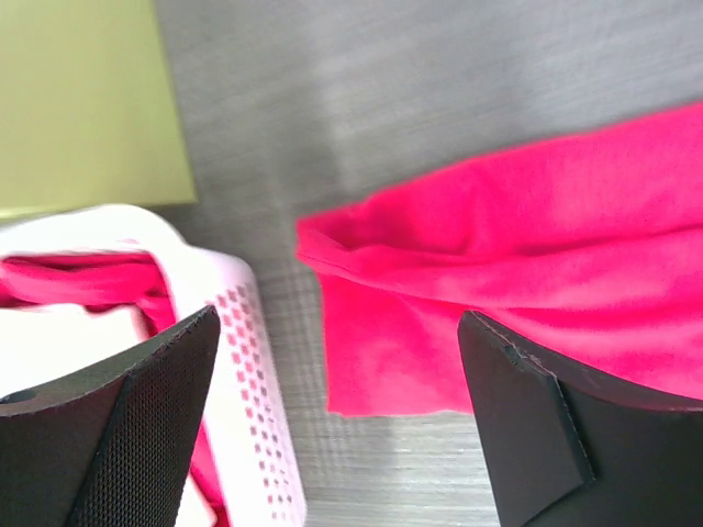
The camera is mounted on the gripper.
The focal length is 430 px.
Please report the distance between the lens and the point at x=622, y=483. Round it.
Estimated at 7 centimetres.
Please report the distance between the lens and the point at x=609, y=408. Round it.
Estimated at 7 centimetres.
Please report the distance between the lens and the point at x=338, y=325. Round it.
Estimated at 25 centimetres.
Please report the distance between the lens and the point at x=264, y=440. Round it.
Estimated at 24 centimetres.
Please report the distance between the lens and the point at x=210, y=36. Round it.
Estimated at 27 centimetres.
